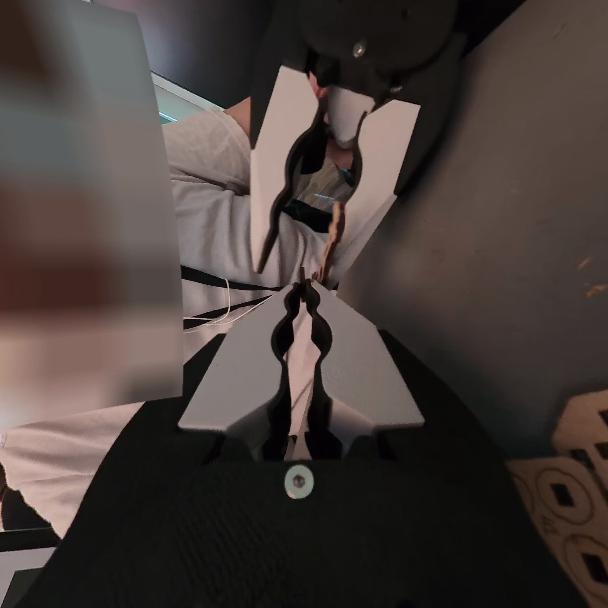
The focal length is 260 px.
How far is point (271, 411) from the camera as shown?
0.070 m

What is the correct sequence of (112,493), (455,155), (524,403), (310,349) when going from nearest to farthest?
(112,493) < (524,403) < (455,155) < (310,349)

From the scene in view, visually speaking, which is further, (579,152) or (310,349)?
(310,349)

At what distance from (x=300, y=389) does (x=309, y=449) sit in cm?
12.3

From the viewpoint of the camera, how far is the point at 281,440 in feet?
0.698

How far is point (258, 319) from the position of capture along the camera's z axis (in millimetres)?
102

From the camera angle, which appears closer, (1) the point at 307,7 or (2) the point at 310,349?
(1) the point at 307,7

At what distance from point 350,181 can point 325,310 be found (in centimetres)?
16.7

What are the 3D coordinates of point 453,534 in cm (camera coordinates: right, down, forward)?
(2.5, 3.9, 4.3)

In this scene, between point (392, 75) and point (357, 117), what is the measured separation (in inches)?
1.00

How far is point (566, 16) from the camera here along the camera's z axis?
0.312ft

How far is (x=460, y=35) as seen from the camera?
116 mm

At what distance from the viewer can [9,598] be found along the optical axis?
1.206ft

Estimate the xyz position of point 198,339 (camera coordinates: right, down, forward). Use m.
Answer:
(-0.122, 0.041, 0.293)

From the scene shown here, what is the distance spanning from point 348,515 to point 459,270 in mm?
101

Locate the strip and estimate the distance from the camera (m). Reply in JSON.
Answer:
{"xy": [332, 240], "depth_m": 0.122}

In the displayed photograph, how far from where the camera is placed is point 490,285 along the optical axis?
9.5cm

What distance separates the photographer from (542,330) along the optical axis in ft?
0.251
